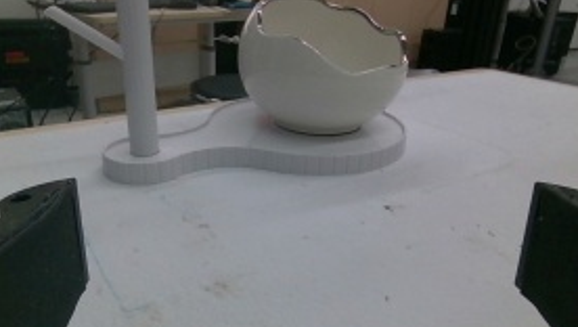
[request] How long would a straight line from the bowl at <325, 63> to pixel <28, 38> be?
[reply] 97.4 inches
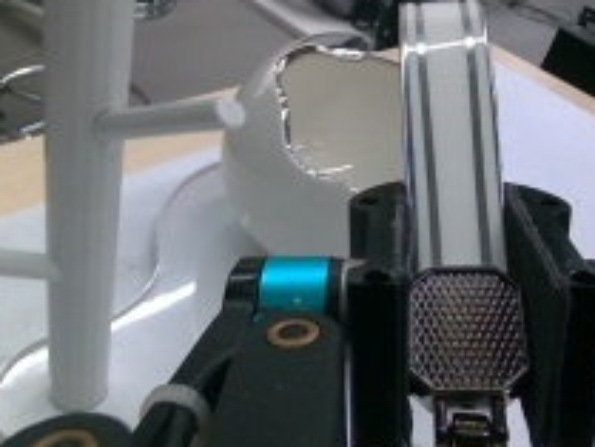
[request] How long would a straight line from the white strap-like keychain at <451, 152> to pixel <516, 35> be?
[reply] 127.5 inches
